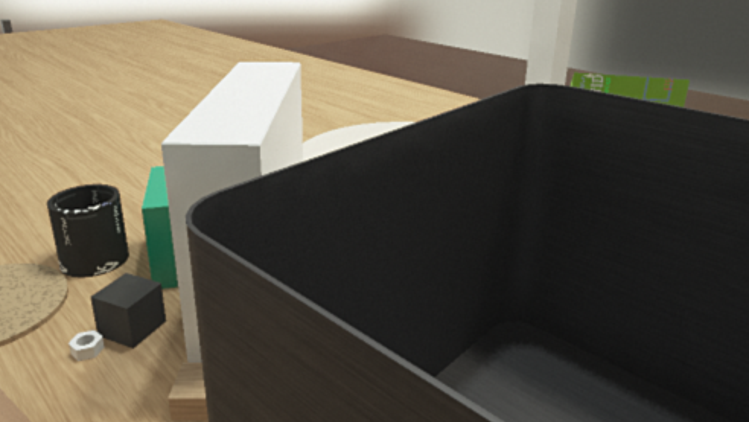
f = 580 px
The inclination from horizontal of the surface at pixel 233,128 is 0 degrees.
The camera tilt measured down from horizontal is 27 degrees.
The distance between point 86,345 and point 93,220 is 3.7 inches.
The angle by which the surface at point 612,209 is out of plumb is 0 degrees.
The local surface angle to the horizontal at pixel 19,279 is 0 degrees.
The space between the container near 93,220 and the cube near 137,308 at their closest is 2.2 inches.
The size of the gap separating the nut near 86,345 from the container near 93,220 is 3.1 inches.
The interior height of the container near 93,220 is 2.0 inches.
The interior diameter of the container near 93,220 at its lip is 1.7 inches.
